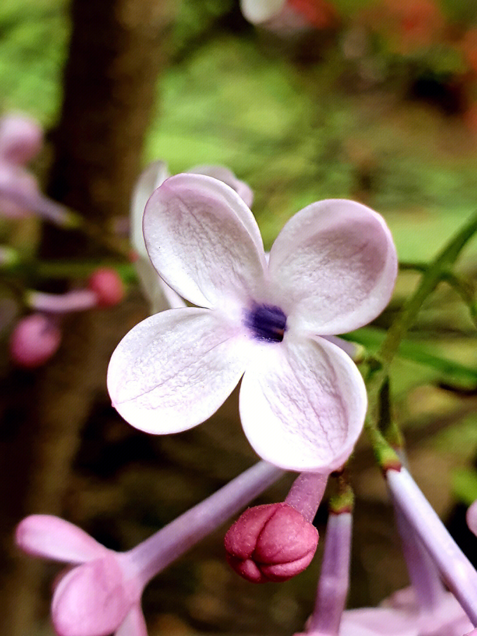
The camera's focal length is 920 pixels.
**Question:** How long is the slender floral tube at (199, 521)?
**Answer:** around 1.1 cm

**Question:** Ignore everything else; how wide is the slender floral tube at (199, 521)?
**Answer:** Close to 0.2 cm.

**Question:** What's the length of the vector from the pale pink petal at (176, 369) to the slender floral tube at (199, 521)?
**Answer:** My estimate is 1.5 cm.

